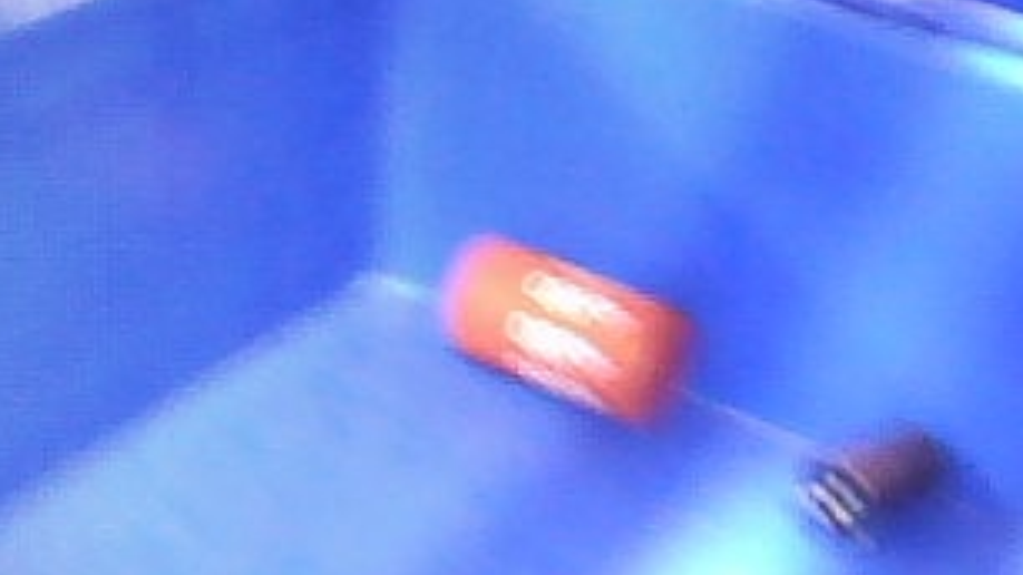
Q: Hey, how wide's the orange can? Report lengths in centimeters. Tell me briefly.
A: Probably around 4.5 centimeters.
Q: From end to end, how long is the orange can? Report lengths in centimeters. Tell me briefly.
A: It measures roughly 9.4 centimeters.
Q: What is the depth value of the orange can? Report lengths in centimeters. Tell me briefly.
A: About 60.0 centimeters.
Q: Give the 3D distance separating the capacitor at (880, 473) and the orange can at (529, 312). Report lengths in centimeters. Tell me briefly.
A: About 13.9 centimeters, straight-line.
